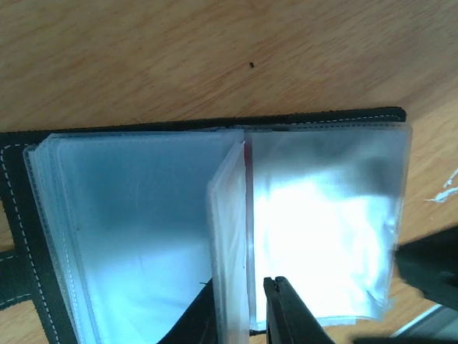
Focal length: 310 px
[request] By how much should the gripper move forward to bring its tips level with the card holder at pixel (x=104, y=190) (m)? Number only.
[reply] 0.018
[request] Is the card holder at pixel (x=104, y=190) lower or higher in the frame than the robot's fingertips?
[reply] higher
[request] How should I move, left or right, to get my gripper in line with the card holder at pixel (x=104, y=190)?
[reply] left
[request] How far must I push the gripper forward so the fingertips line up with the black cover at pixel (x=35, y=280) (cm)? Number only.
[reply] 1.4
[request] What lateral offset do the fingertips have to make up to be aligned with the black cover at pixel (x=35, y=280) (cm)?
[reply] 8.0 to the left
